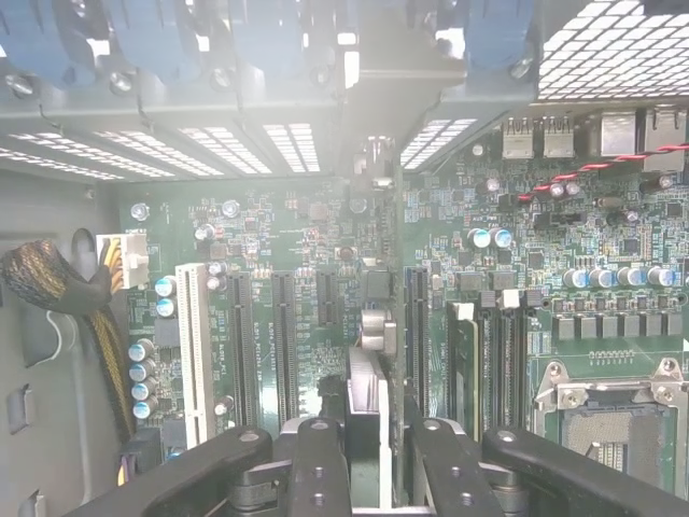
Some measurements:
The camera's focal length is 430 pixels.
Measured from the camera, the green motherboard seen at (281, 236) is 0.196m away.
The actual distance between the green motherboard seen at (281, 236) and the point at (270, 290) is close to 0.026m.
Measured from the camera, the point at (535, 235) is 0.198m away.
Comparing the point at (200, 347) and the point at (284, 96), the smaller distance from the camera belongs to the point at (284, 96).
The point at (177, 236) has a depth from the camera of 0.195m.
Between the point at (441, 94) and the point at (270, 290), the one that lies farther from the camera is the point at (270, 290).
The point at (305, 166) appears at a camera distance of 0.166m.
